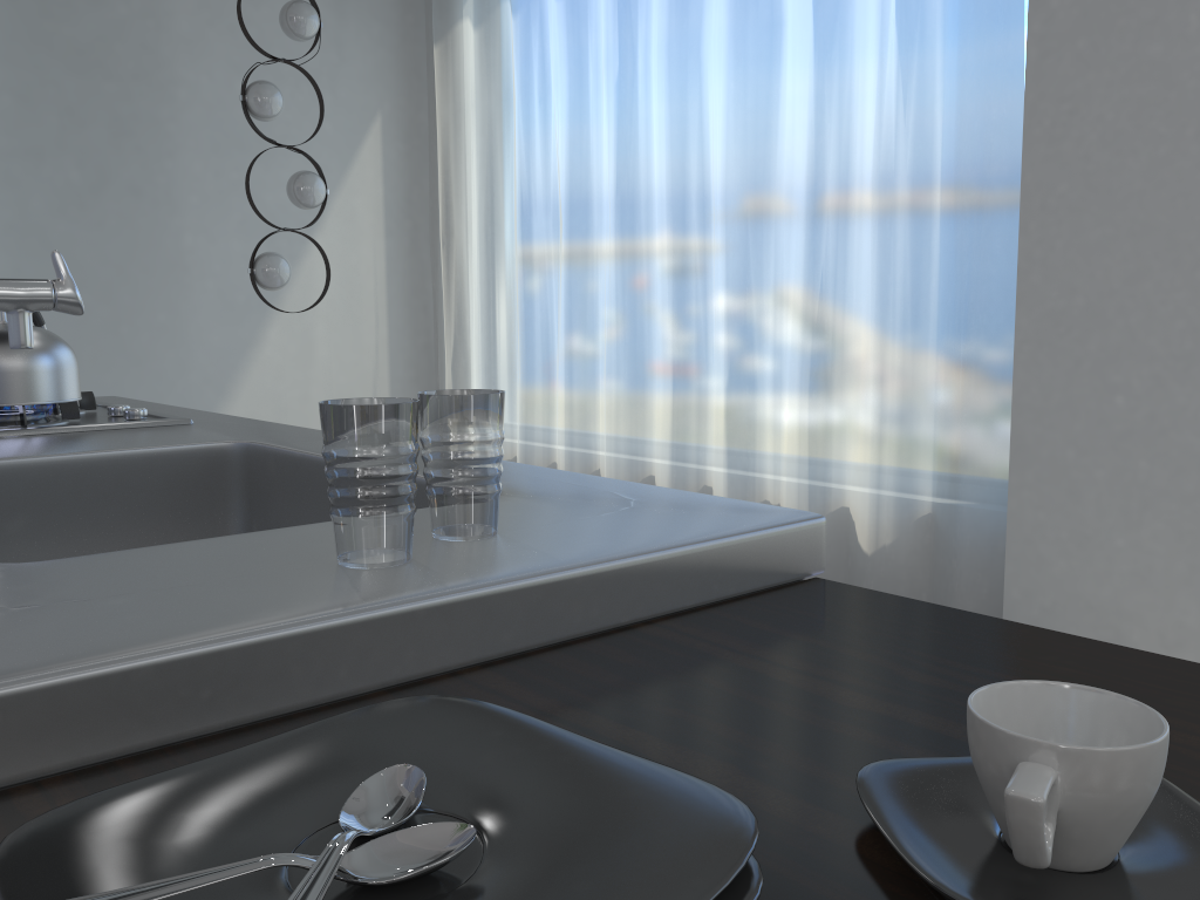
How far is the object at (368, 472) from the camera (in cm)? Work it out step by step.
Opposite edges: (368, 398), (372, 568)
True size: about 12.5 cm
Apparent size = sqrt((372 - 368)^2 + (568 - 398)^2) = 170 px
Focal length: about 1040 px
Depth = focal length * true size / apparent size = 1040 * 12.5 / 170 = 76.5 cm
